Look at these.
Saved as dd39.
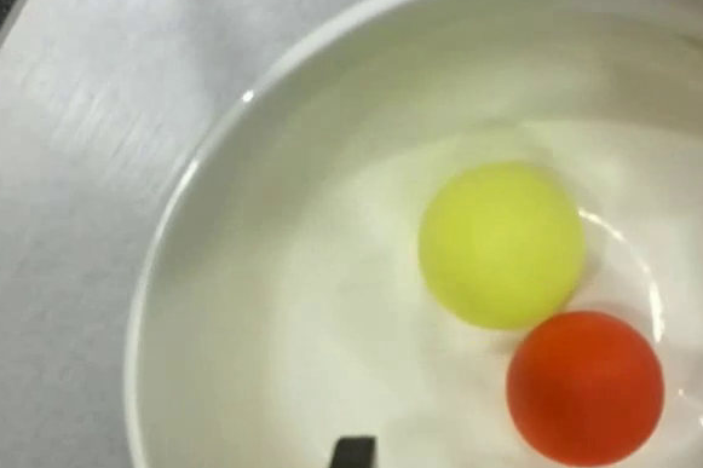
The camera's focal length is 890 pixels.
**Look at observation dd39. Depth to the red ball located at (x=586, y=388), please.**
0.21 m

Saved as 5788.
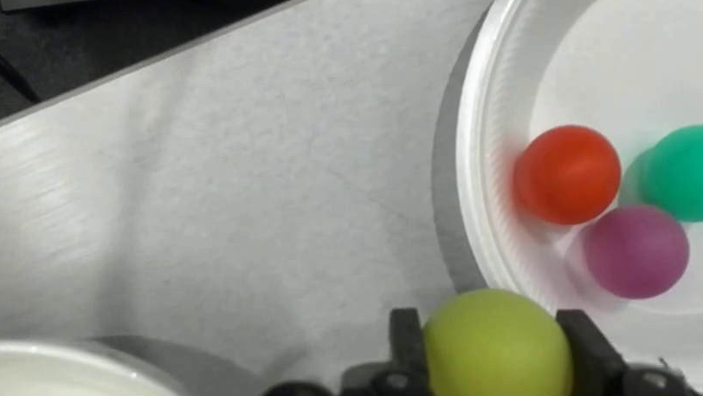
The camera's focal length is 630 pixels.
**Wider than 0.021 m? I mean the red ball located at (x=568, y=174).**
yes

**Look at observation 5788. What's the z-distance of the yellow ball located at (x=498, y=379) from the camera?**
0.15 m

